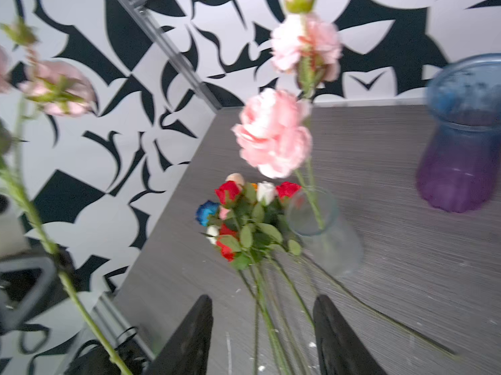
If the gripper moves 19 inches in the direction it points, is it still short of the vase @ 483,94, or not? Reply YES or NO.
NO

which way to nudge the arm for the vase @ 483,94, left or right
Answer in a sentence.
The side of the gripper that the vase @ 483,94 is on is the right.

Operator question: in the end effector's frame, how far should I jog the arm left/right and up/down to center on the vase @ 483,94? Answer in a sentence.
The in-plane displacement from the gripper axis to the vase @ 483,94 amounts to 10.5 inches to the right and 2.0 inches up.

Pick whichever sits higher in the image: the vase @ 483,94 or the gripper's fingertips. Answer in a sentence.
In the image, the vase @ 483,94 appears higher than the gripper's fingertips.

